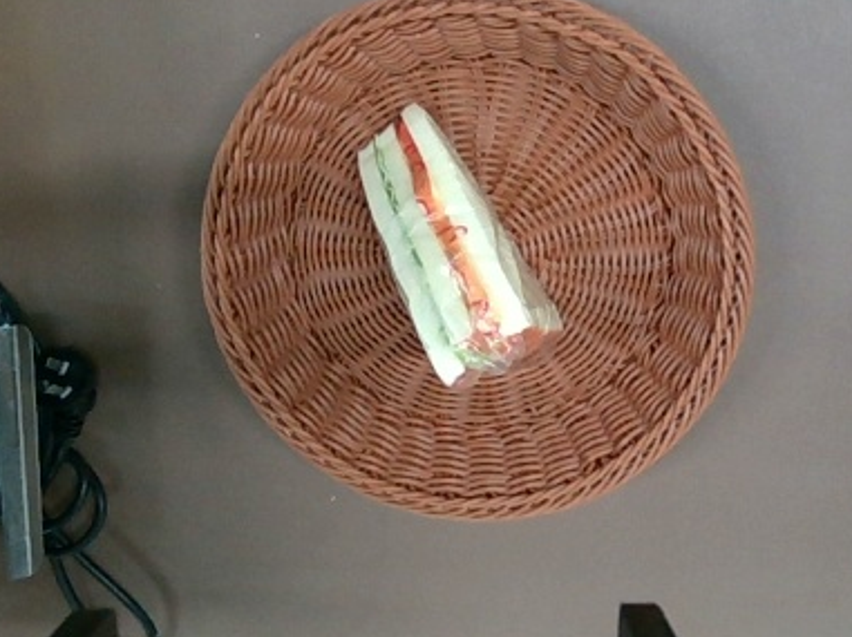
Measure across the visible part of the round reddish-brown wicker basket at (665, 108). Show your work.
Physical size ~ 29.0 cm
Edge pixels: (202, 250), (754, 250)
Size in the image = 754 - 202 = 552 px
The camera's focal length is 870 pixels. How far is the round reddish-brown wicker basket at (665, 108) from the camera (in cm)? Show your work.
Depth = focal length * physical size / size in the image = 870 * 29.0 / 552 = 45.7 cm
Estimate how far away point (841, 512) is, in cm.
54.3
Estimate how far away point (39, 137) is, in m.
0.511
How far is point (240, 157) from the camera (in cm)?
44.7
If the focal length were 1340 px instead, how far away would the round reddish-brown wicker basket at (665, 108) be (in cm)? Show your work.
Depth = focal length * physical size / size in the image = 1340 * 29.0 / 552 = 70.4 cm
